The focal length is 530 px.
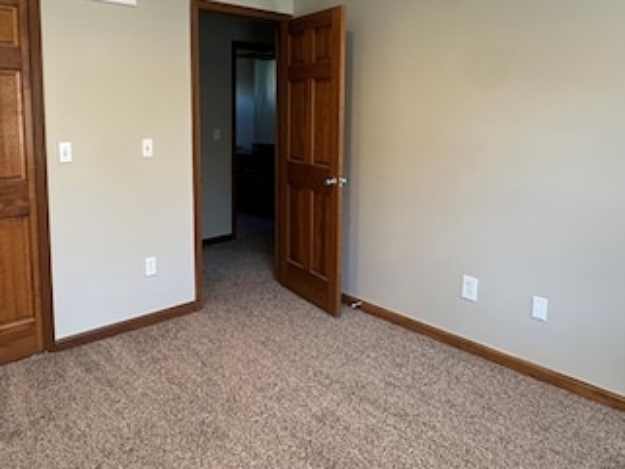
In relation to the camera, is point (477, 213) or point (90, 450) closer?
point (90, 450)

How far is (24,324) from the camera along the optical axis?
2885 millimetres

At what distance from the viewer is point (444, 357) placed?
311cm

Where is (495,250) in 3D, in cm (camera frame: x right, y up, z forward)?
(99, -6, 294)

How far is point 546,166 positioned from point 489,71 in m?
0.59

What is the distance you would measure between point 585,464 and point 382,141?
1.97 metres

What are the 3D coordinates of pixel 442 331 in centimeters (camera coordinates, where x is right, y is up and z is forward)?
(77, -55, 328)

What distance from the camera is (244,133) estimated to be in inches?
298

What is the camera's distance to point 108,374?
9.21 ft

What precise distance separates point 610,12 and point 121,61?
251 centimetres

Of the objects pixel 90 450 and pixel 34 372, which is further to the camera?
pixel 34 372

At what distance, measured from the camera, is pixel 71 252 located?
2.95m

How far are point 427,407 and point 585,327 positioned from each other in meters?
0.86

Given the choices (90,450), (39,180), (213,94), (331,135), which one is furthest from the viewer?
(213,94)

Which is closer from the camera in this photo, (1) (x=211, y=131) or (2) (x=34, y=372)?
(2) (x=34, y=372)

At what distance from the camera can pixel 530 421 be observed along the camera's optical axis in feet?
8.29

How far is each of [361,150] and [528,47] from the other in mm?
1253

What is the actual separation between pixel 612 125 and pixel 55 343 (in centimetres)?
306

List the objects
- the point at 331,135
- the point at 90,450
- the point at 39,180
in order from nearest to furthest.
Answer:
the point at 90,450 < the point at 39,180 < the point at 331,135

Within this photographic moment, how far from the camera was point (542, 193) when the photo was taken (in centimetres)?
270

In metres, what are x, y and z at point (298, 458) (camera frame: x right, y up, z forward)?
(-0.06, -0.86, 2.22)

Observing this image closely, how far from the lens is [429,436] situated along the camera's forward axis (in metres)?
2.40

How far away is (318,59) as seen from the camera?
3.40 m
